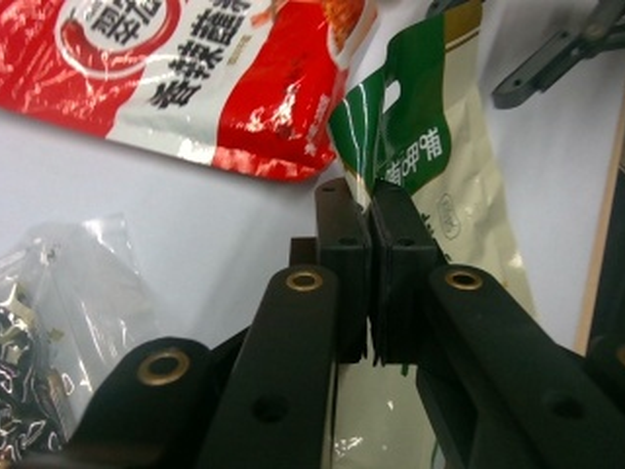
- Range to the spot at (356, 391)?
a: 0.19 m
b: 0.10 m
- a
- What's the depth to the spot at (4, 405)?
a: 0.36 m
b: 0.08 m
c: 0.17 m
- c
- How far off is the spot at (309, 327) from whoever took this picture?
a: 0.13 m
b: 0.07 m
- b
- Can you tell if the spot at (401, 440) is more than 0.097 m away from the camera?
a: Yes
b: No
- a
- Is the spot at (264, 258) nearer than 0.4 m to the camera or not?
a: No
b: Yes
- b
- Camera-to-spot at (73, 258) range?
a: 0.45 m
b: 0.21 m
- b
